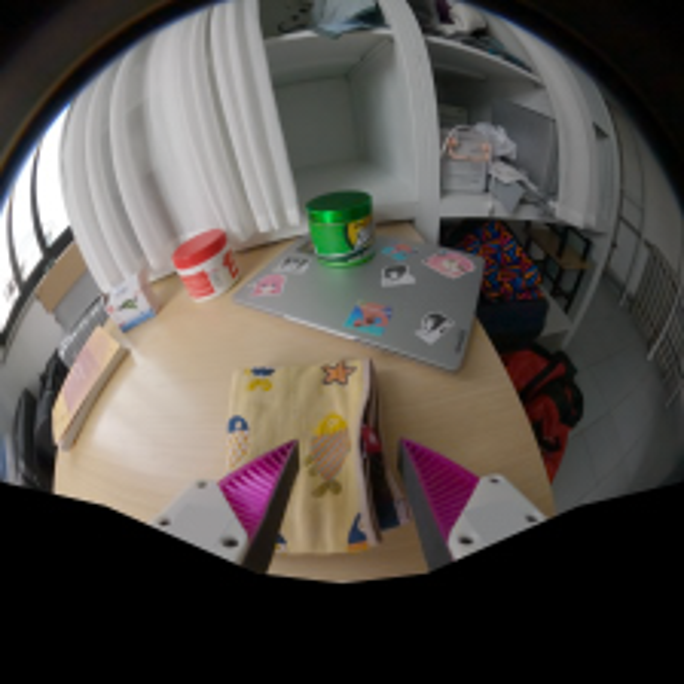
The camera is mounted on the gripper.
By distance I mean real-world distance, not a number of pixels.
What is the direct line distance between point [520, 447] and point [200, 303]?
~47.0 cm
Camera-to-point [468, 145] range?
~37.7 cm
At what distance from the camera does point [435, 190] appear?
~43.1 cm
